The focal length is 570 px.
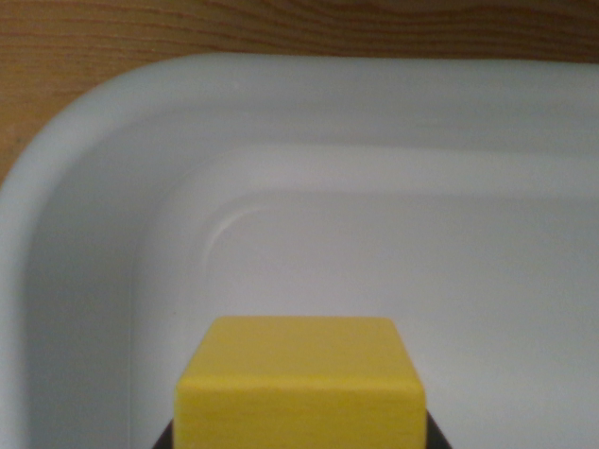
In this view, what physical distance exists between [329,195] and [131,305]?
0.13 metres

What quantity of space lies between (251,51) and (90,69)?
9.1cm

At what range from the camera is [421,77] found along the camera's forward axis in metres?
0.19

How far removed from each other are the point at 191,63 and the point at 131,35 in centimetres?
13.9

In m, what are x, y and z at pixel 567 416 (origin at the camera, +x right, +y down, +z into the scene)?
(0.150, 0.107, 0.325)

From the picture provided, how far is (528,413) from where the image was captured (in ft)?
1.07

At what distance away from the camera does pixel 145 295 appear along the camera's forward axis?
0.33 m

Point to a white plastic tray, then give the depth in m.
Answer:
[110, 121], 0.209 m

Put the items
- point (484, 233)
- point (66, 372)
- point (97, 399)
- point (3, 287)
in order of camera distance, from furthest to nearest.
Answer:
1. point (484, 233)
2. point (97, 399)
3. point (66, 372)
4. point (3, 287)

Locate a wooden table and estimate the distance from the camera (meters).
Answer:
(81, 35), 0.322 meters

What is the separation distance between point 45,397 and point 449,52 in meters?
0.26

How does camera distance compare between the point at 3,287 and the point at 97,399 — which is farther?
the point at 97,399

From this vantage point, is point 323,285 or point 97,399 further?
point 323,285

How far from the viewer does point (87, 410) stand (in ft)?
0.93

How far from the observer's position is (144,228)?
31.9cm

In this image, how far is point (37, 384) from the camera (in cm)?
24.0

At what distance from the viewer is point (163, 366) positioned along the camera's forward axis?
0.34 metres

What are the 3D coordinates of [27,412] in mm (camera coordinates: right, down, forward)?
(-109, 76, 234)

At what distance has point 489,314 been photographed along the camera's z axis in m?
0.32
